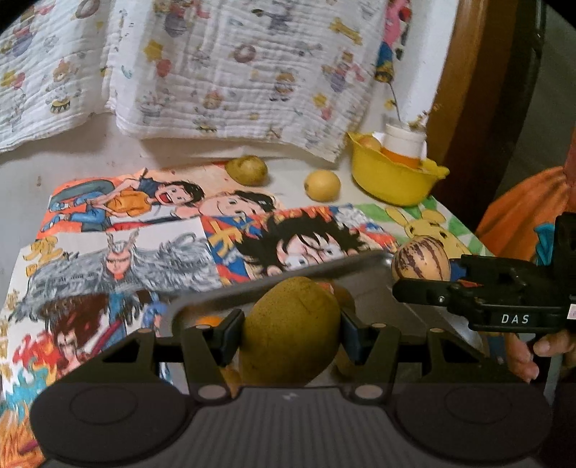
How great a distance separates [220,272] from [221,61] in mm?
311

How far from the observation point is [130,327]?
19.4 cm

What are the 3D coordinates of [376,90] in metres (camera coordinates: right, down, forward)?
(0.187, -0.351, 0.490)

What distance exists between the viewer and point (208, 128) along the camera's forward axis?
1.224 feet

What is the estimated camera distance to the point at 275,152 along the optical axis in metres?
0.491

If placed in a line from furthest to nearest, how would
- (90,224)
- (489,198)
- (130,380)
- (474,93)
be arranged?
1. (489,198)
2. (474,93)
3. (90,224)
4. (130,380)

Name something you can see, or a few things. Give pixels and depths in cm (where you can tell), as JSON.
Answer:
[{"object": "yellow bowl", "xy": [392, 180], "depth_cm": 44.9}, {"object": "printed white cloth", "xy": [234, 72], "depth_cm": 33.9}, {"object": "metal tray", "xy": [403, 302]}, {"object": "white-and-orange jar", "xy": [403, 142], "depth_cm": 43.7}, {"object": "yellow fruit", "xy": [322, 184], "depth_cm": 42.7}, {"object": "brownish-green pear", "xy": [288, 331], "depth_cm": 12.4}]

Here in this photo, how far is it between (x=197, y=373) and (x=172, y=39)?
383 mm

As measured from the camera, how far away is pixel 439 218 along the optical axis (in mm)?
505

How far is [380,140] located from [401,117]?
15.3 cm

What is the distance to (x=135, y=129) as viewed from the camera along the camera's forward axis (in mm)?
286

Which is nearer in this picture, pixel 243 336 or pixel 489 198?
pixel 243 336

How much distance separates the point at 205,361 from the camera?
77 millimetres

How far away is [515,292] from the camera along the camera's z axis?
0.132 metres

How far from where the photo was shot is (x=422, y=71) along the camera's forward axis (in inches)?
19.47

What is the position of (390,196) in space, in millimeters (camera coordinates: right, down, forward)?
(191, -103, 479)

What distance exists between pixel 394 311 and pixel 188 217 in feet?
0.943

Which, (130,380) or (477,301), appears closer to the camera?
(130,380)
